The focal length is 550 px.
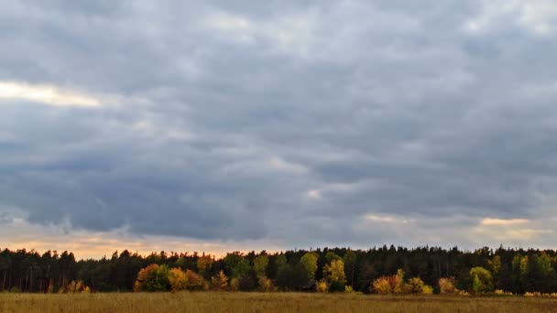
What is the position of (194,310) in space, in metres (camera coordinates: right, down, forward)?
(-4.09, 7.53, 26.84)

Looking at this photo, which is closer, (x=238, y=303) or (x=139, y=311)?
(x=139, y=311)

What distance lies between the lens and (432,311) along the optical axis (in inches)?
1336

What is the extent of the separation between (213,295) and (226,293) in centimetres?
1657

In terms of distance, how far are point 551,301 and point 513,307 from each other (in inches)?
973

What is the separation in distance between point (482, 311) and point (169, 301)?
2000 centimetres

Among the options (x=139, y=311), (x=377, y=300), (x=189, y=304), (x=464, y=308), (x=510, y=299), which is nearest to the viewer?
(x=139, y=311)

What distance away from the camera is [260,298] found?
5175 cm

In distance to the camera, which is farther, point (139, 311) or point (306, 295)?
point (306, 295)

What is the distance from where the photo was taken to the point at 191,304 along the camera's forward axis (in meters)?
31.1

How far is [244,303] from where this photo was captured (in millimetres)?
37750

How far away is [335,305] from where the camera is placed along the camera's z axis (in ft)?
121

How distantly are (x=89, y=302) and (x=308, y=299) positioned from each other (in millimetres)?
23565

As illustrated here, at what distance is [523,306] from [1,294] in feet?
141

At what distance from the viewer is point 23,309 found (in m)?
25.9

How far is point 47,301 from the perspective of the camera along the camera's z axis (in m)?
33.2

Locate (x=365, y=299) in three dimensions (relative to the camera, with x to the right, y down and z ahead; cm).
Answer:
(843, 1396, 5356)

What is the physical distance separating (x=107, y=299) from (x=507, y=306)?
97.1 ft

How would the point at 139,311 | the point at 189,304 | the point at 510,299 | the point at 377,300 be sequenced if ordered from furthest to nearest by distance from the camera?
the point at 510,299
the point at 377,300
the point at 189,304
the point at 139,311

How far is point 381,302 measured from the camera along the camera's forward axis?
44344 millimetres

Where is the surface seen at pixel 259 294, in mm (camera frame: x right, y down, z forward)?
(-2417, 17743, 70812)

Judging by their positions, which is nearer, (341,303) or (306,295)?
(341,303)

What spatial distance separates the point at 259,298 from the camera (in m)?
51.7
